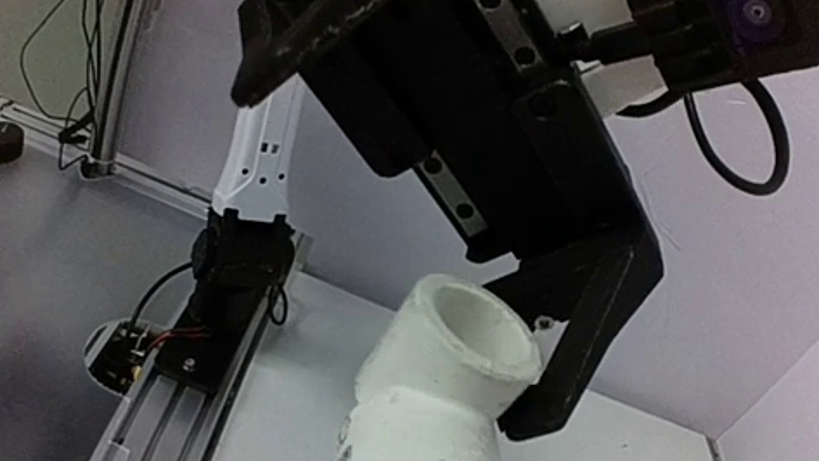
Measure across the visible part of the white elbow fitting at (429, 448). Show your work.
Actual span: about 3.4 cm
Edges: (342, 434), (499, 460)
Apparent span = sqrt((499 - 342)^2 + (460 - 434)^2) = 159 px
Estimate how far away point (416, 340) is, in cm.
12.5
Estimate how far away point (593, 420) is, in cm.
82.9
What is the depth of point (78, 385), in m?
0.467
